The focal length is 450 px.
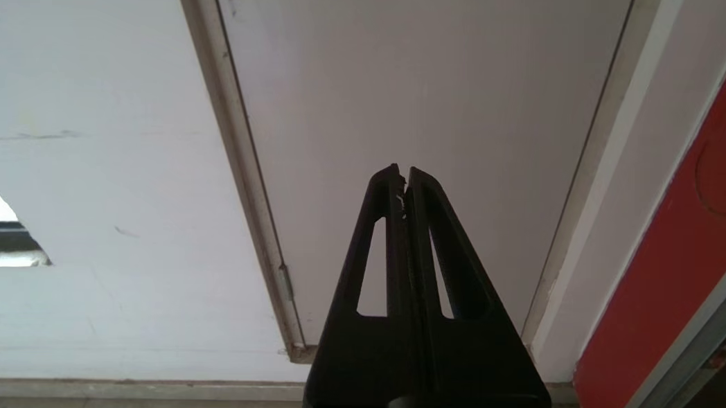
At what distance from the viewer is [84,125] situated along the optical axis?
63.7cm

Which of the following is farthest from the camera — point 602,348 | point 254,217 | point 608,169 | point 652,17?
point 602,348

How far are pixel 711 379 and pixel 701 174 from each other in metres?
0.338

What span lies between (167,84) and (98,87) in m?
0.098

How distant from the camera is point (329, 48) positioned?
1.915 ft

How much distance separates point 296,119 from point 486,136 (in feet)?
0.926

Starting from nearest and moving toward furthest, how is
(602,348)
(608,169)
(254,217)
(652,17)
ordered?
1. (652,17)
2. (608,169)
3. (254,217)
4. (602,348)

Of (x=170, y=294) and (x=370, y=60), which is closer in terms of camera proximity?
(x=370, y=60)

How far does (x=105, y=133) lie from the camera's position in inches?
25.39

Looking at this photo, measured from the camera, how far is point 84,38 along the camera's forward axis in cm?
55.1

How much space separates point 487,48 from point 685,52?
23.6cm

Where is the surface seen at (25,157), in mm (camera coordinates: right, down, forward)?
(-521, -72, 681)

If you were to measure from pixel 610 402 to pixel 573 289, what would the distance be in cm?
23.4

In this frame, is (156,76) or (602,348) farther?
(602,348)

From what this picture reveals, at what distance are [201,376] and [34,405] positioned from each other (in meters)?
0.506

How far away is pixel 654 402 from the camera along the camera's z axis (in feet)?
2.440

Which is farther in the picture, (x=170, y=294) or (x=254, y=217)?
(x=170, y=294)

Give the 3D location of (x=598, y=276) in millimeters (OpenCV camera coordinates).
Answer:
(432, 131, 819)

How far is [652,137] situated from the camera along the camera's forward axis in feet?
2.027

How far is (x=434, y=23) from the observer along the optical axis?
1.830 ft

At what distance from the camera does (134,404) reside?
1.198 m

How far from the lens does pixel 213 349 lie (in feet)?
3.437

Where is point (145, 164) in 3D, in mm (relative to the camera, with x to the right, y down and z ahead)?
(-333, -62, 682)
